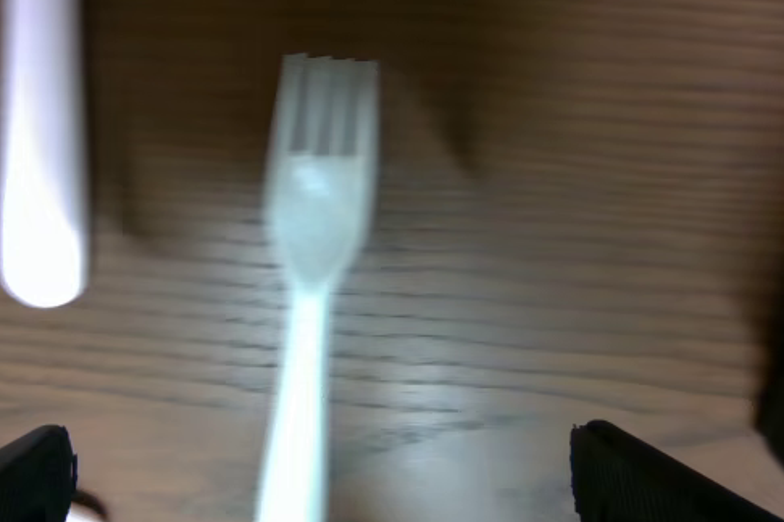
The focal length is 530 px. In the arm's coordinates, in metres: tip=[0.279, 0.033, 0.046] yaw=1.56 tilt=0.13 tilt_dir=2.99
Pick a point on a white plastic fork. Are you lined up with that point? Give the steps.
White plastic fork: at (323, 150)
Where the gripper would land: (325, 313)
Offset right in the picture: about -0.001 m
Offset up in the picture: about 0.047 m
Picture right, in the arm's axes = (cos(yaw), sin(yaw)) = (cos(1.56), sin(1.56)) = (0.011, 1.000)
Picture up, in the arm's axes = (-sin(yaw), cos(yaw)) = (-1.000, 0.011)
Move = offset right * picture right + offset up * picture up = -0.001 * (0.011, 1.000) + 0.047 * (-1.000, 0.011) = (-0.047, 0.000) m
Goal = tip + move = (0.279, 0.033) + (-0.047, 0.000) = (0.232, 0.033) m
Length of the move = sqrt((-0.047)^2 + 0.000^2) = 0.047 m
Lined up (within 0.02 m)? 0.047 >= 0.02, so no
